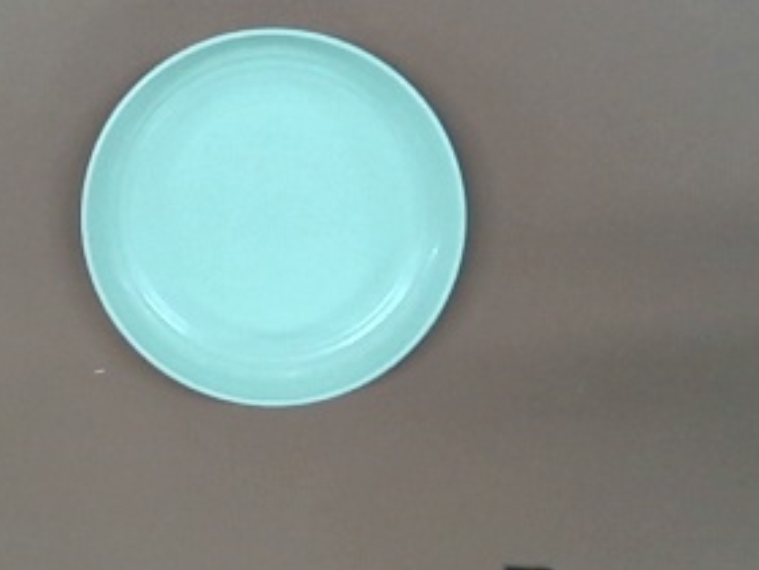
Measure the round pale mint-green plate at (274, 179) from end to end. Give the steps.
True size ≈ 19.9 cm
Opposite edges: (82, 217), (465, 217)
Apparent size = 465 - 82 = 383 px
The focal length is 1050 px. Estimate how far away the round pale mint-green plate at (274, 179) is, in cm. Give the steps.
Depth = focal length * true size / apparent size = 1050 * 19.9 / 383 = 54.6 cm
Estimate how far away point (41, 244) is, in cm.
57.0
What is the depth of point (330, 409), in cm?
58.3
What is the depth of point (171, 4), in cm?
54.4
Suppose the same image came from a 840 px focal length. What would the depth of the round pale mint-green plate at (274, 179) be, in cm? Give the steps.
Depth = focal length * true size / apparent size = 840 * 19.9 / 383 = 43.6 cm
